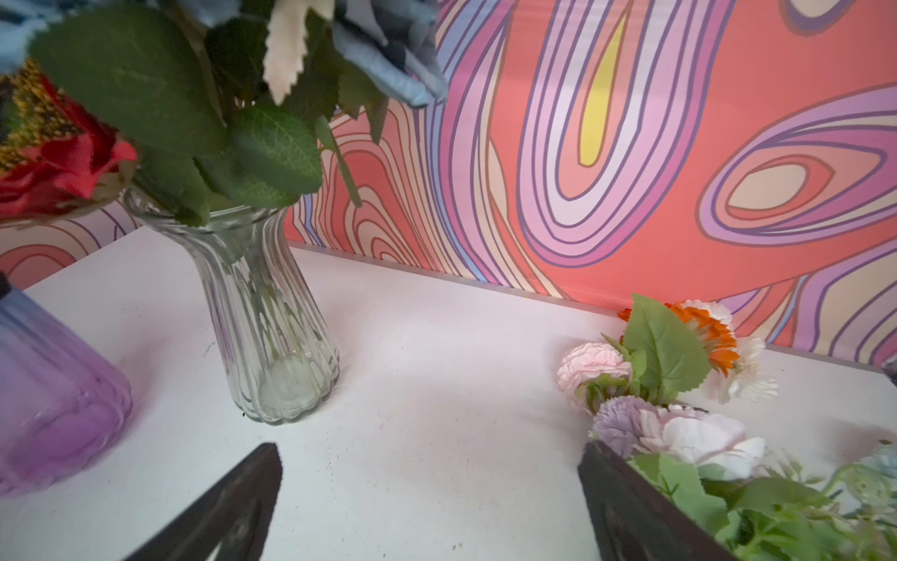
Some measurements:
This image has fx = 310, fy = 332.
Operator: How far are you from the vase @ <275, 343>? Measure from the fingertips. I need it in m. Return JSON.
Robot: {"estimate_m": 0.212}
